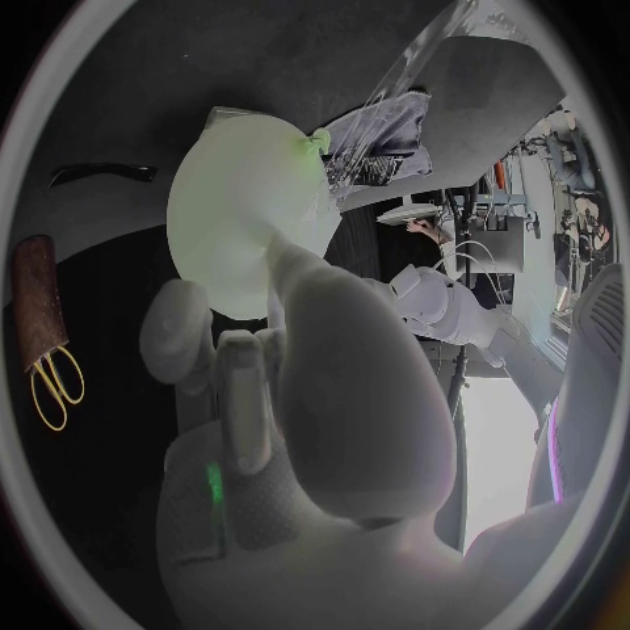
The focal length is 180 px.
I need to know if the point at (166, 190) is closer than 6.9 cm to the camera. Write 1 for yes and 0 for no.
0
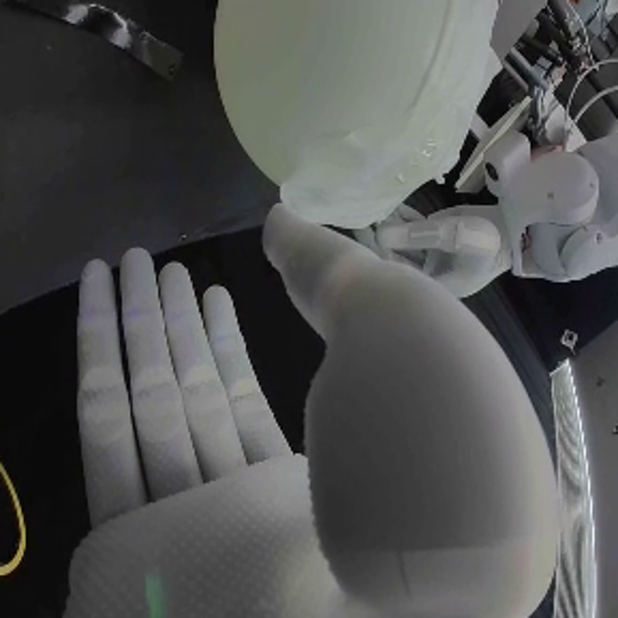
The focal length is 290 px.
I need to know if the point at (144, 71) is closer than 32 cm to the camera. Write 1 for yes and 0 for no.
1
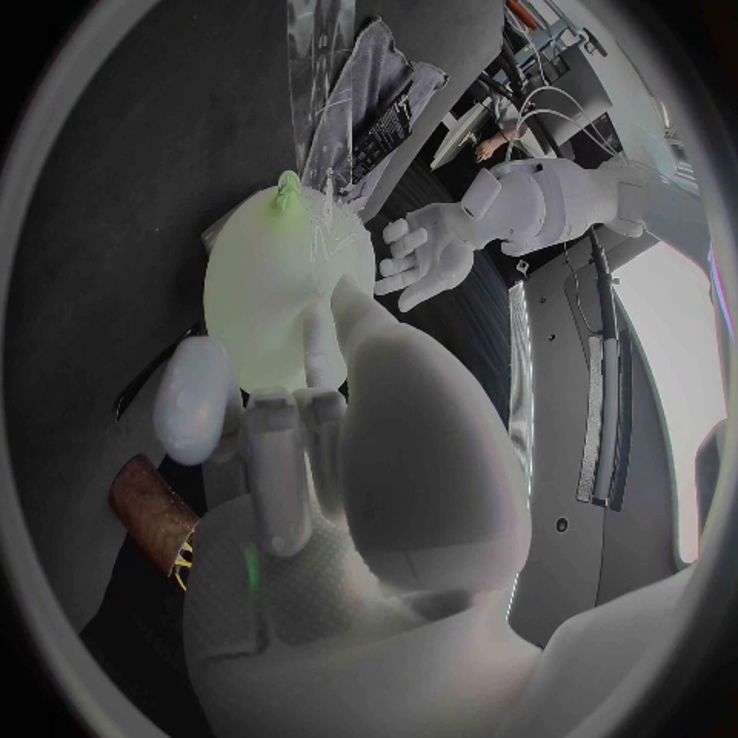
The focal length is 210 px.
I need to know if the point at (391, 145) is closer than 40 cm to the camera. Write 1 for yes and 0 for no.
1
